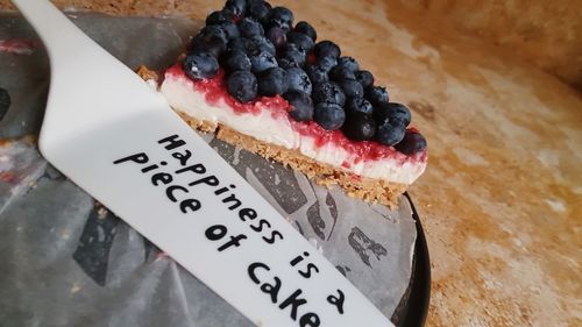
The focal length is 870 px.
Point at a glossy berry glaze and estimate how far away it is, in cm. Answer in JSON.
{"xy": [303, 128], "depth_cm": 32.6}
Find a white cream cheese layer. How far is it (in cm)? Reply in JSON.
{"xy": [283, 134], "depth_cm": 32.8}
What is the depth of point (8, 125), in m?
0.292
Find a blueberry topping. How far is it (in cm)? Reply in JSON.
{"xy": [359, 127], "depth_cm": 32.3}
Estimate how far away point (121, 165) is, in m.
0.281
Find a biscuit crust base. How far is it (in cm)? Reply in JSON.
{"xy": [309, 165], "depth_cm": 33.7}
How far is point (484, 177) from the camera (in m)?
0.413
